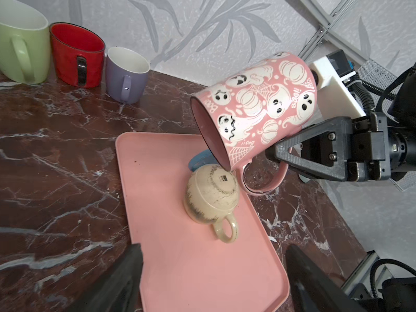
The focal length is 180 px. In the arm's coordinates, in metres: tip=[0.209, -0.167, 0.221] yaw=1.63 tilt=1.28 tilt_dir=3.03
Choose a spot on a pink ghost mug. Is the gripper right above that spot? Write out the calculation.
Pink ghost mug: pixel (256, 108)
Where the gripper would land: (131, 305)
Offset right in the image ~ 0.029 m
Offset up in the image ~ 0.114 m
Image right, in the arm's axes = (cos(yaw), sin(yaw)) = (cos(1.63), sin(1.63)) = (-0.059, 0.998)
Image up, in the arm's axes = (-sin(yaw), cos(yaw)) = (-0.998, -0.059)
Move = offset right * image right + offset up * image up = 0.029 * (-0.059, 0.998) + 0.114 * (-0.998, -0.059) = (-0.115, 0.022) m
Goal = tip + move = (0.209, -0.167) + (-0.115, 0.022) = (0.094, -0.145) m
Distance to move = sqrt((-0.115)**2 + 0.022**2) = 0.117 m
Lined up (within 0.02 m)? 0.117 >= 0.02, so no
